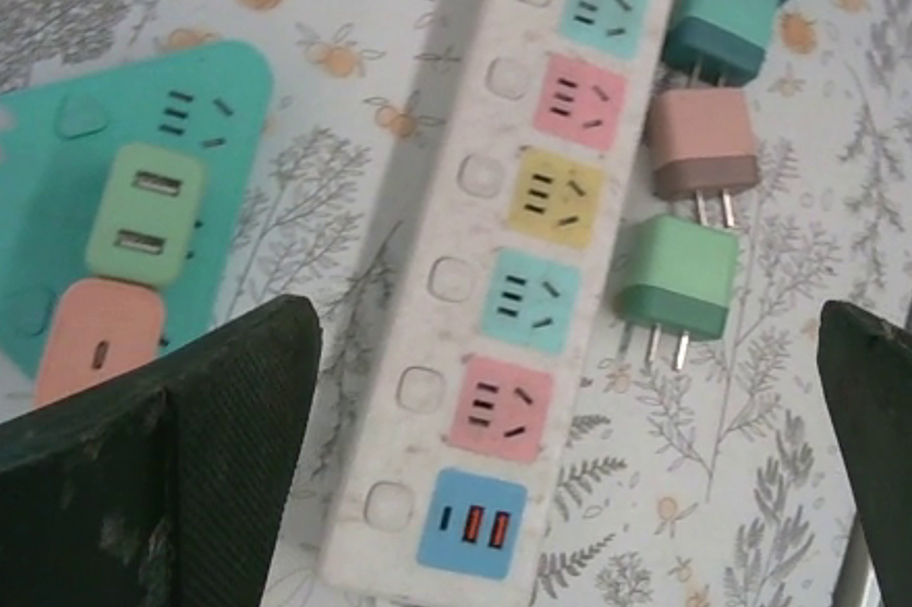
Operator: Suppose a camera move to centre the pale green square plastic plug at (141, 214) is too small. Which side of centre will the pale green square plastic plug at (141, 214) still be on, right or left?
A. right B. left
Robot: B. left
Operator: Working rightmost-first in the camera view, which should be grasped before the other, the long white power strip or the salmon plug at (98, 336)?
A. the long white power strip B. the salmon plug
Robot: A. the long white power strip
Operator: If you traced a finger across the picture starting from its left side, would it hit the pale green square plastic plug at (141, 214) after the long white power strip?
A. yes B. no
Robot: B. no
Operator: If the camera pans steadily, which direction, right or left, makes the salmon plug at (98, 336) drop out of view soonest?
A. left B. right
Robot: B. right
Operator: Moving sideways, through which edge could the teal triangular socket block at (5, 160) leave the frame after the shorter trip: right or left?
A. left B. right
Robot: A. left
